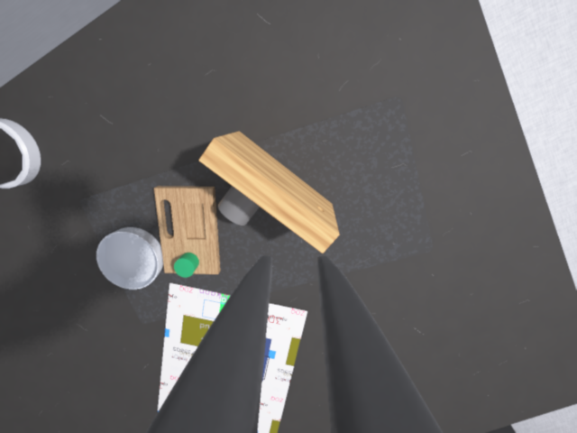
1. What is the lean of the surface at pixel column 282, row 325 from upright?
Approximately 90 deg
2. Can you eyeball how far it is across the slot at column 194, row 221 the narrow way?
Approximately 0.028 metres
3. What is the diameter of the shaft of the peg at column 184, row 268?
Approximately 0.028 metres
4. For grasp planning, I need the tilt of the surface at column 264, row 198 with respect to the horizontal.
Approximately 0 deg
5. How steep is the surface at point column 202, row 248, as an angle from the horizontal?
Approximately 0 deg
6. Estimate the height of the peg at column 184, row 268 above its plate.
Approximately 0.021 metres
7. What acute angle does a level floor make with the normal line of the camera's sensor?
Approximately 72 deg
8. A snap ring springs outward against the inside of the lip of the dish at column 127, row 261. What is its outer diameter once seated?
Approximately 0.086 metres
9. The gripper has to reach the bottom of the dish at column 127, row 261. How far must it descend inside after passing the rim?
Approximately 0.018 metres
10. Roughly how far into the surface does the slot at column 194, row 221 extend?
Approximately 0.006 metres
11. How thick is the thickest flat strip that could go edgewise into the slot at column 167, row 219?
Approximately 0.015 metres
